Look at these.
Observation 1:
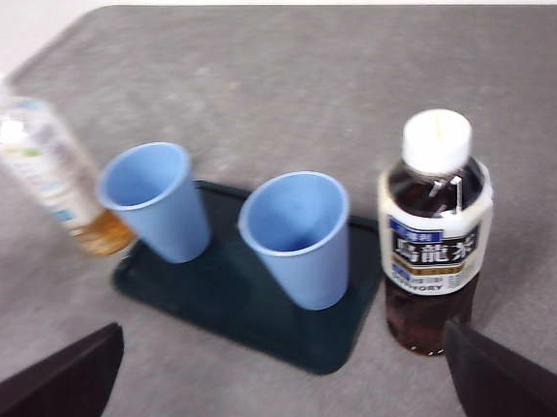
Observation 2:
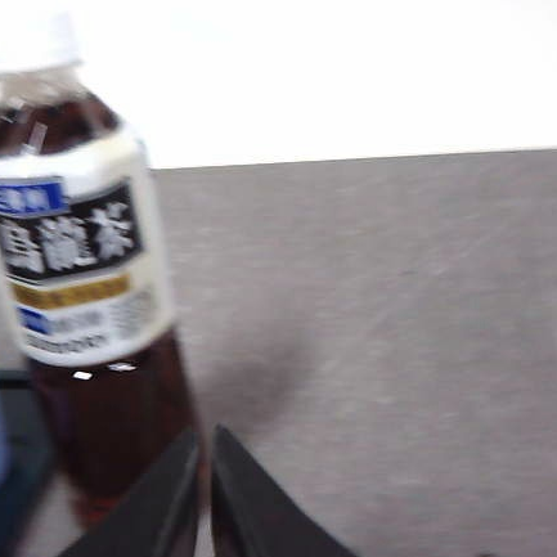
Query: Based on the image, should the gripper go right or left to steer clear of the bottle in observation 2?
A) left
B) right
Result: B) right
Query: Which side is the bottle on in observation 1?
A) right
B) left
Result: A) right
